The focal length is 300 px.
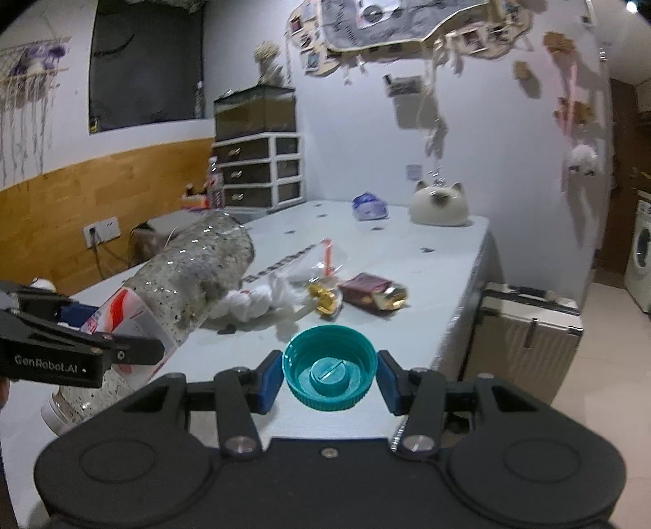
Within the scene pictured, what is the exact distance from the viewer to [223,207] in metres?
1.195

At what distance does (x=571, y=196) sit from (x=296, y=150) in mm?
1035

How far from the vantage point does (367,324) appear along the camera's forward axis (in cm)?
38.8

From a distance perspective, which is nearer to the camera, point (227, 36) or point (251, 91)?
point (251, 91)

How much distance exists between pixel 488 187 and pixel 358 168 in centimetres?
48.3

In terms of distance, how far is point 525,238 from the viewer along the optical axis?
33.07 inches

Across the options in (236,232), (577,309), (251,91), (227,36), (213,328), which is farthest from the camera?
(227,36)

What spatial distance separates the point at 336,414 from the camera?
0.836 ft

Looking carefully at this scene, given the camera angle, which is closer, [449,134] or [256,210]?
[449,134]

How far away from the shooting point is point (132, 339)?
0.497 feet

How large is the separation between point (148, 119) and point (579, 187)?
176.6cm

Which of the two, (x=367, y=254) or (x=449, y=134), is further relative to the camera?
(x=449, y=134)

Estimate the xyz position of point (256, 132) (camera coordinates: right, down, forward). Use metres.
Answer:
(-0.282, -0.561, 1.013)

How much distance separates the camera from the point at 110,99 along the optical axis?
90.4 centimetres

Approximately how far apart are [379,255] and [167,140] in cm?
120.2

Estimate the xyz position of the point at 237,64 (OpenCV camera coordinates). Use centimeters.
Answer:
(-46.0, -106.4, 114.4)

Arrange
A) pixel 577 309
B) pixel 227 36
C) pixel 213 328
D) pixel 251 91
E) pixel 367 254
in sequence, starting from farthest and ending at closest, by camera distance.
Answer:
pixel 227 36 → pixel 251 91 → pixel 577 309 → pixel 367 254 → pixel 213 328

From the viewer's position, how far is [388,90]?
85.1 cm

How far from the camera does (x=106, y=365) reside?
0.120 metres

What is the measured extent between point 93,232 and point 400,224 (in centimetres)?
119.0

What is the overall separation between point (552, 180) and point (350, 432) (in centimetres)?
93.8

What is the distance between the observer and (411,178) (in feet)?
3.253

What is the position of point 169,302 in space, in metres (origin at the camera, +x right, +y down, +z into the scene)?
(-0.110, 0.013, 0.184)
